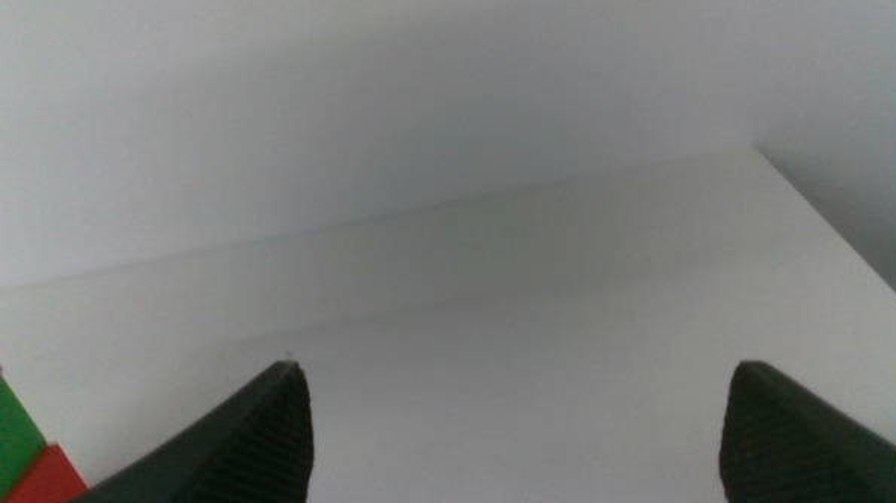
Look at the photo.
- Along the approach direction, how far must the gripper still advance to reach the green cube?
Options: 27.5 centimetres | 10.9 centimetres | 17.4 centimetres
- 17.4 centimetres
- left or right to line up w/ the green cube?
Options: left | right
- left
